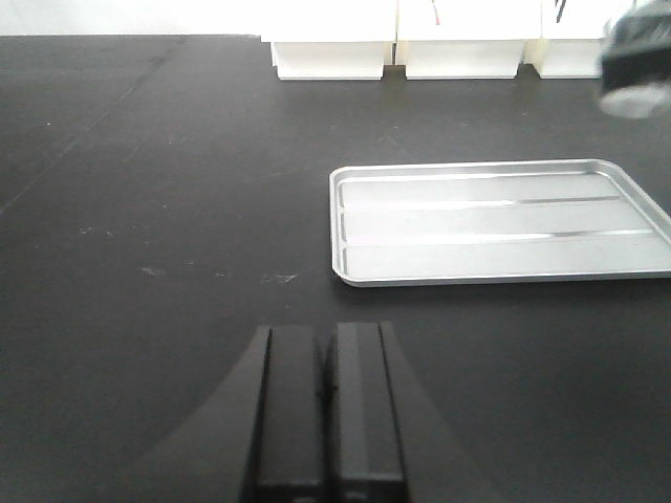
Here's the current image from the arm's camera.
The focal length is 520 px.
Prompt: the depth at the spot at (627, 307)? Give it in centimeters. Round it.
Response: about 32 cm

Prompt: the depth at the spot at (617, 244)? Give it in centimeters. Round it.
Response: about 36 cm

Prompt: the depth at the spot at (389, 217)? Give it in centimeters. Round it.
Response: about 40 cm

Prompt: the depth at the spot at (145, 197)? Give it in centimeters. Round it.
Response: about 43 cm

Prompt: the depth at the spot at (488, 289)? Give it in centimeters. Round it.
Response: about 33 cm

